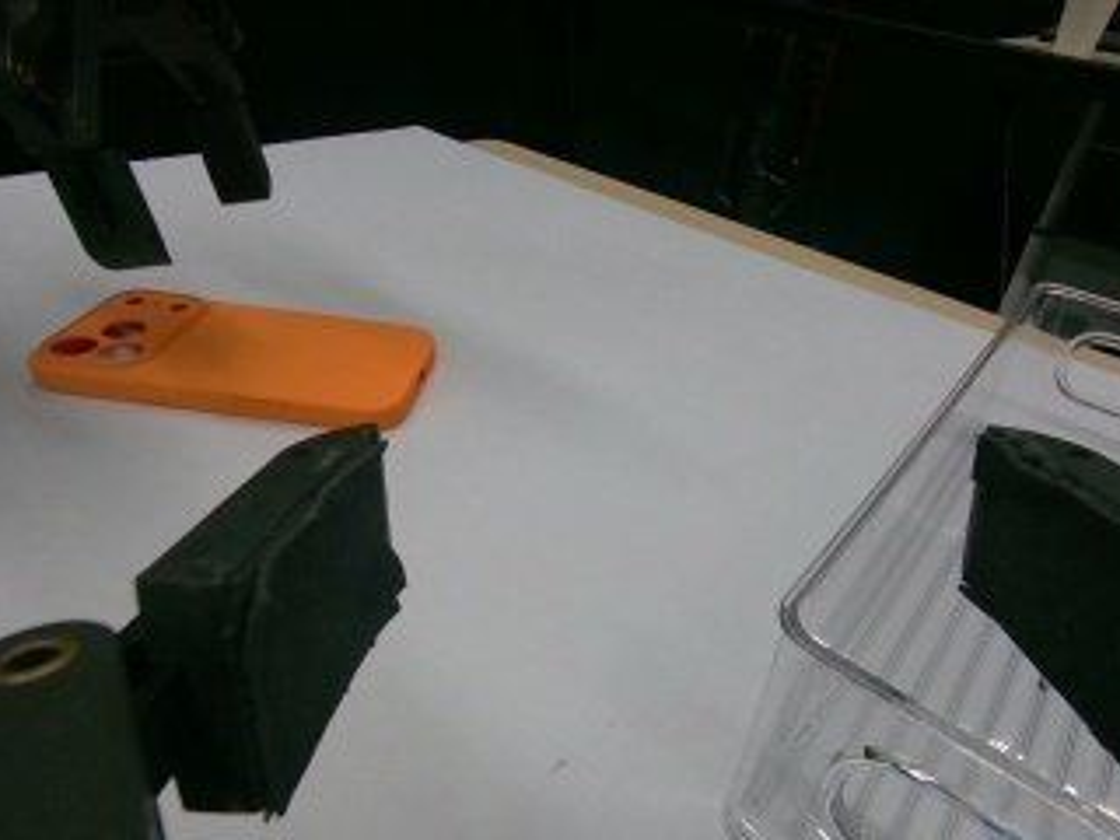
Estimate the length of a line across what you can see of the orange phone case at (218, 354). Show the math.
True span ≈ 15.1 cm
Edges: (57, 335), (422, 380)
Apparent span = √((422 - 57)² + (380 - 335)²) = 368 px
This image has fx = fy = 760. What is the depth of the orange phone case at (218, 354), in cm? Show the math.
Depth = focal length · true span / apparent span = 760 · 15.1 / 368 = 31.2 cm
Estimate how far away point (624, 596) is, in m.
0.247
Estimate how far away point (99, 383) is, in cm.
29.7
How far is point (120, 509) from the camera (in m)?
0.253
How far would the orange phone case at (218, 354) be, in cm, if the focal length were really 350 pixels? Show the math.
Depth = focal length · true span / apparent span = 350 · 15.1 / 368 = 14.4 cm
